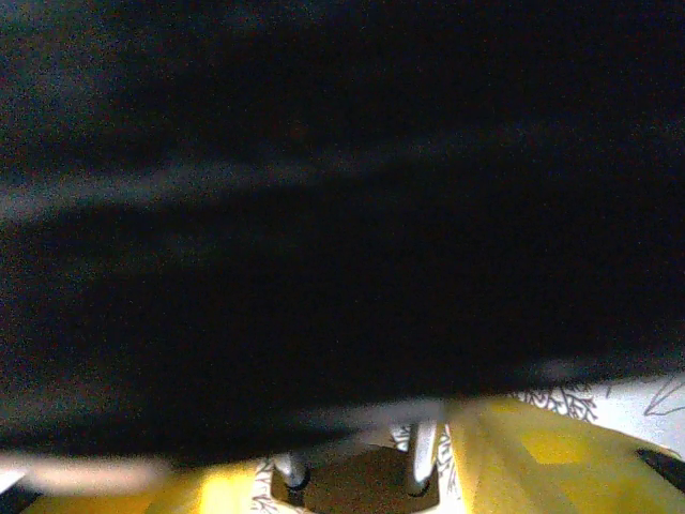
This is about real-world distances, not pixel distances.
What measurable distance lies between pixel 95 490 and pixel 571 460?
0.076 meters

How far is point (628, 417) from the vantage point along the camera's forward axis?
3.68 inches

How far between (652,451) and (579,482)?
1.5 cm

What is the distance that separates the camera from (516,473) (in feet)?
0.194

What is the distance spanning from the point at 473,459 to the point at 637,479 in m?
0.027

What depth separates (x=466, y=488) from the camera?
8.2cm

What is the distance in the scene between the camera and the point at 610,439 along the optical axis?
6.6cm

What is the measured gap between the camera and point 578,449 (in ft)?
0.222

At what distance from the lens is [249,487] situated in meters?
0.086

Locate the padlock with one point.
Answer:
(364, 488)

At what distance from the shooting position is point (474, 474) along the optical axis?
0.076m

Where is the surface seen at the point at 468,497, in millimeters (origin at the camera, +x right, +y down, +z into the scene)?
(24, 47, 81)

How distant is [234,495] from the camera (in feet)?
0.246

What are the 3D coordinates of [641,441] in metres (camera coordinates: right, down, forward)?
(0.047, 0.030, 0.066)
